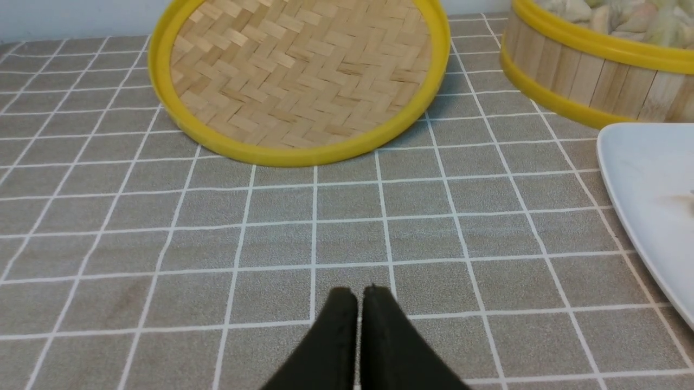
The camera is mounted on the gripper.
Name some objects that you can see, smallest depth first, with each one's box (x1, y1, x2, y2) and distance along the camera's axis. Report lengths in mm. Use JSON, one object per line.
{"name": "white plate", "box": [597, 123, 694, 329], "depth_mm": 345}
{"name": "bamboo steamer basket", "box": [500, 0, 694, 129], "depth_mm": 383}
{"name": "dumpling", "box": [644, 6, 689, 48], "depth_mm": 405}
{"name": "round woven bamboo lid", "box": [170, 0, 432, 150], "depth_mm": 440}
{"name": "dumpling", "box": [590, 5, 613, 34], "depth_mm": 452}
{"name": "dumpling", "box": [615, 2, 658, 33], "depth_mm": 456}

